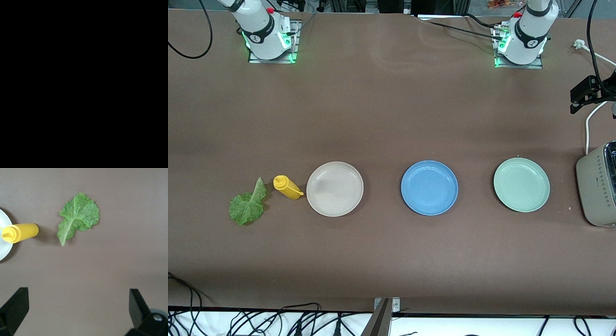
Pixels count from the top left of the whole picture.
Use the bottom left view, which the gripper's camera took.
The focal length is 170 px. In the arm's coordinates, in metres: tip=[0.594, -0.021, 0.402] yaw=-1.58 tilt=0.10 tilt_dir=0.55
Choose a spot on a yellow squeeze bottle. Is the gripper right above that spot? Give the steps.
Yellow squeeze bottle: pixel (21, 232)
Going straight down, the gripper lands at: (94, 244)
Error right in the picture ≈ -0.183 m
Error up in the picture ≈ 0.045 m
Picture right, in the arm's axes = (cos(yaw), sin(yaw)) = (cos(-1.58), sin(-1.58)) = (-0.009, -1.000)
Picture up, in the arm's axes = (-sin(yaw), cos(yaw)) = (1.000, -0.009)
Move = error right × picture right + error up × picture up = -0.183 × (-0.009, -1.000) + 0.045 × (1.000, -0.009) = (0.047, 0.183) m
Target = tip + move = (0.594, -0.021) + (0.047, 0.183) = (0.641, 0.162) m
Length of the move = √(0.047² + 0.183²) = 0.189 m
Lined up (within 0.02 m)? 0.189 ≥ 0.02, so no
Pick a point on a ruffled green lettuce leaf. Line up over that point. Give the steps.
Ruffled green lettuce leaf: pixel (78, 217)
Going straight down, the gripper lands at: (94, 244)
Error right in the picture ≈ -0.047 m
Error up in the picture ≈ 0.086 m
Picture right, in the arm's axes = (cos(yaw), sin(yaw)) = (cos(-1.58), sin(-1.58)) = (-0.009, -1.000)
Picture up, in the arm's axes = (-sin(yaw), cos(yaw)) = (1.000, -0.009)
Move = error right × picture right + error up × picture up = -0.047 × (-0.009, -1.000) + 0.086 × (1.000, -0.009) = (0.086, 0.046) m
Target = tip + move = (0.594, -0.021) + (0.086, 0.046) = (0.680, 0.025) m
Length of the move = √(0.086² + 0.046²) = 0.098 m
Lined up already (within 0.02 m)? 0.098 ≥ 0.02, so no
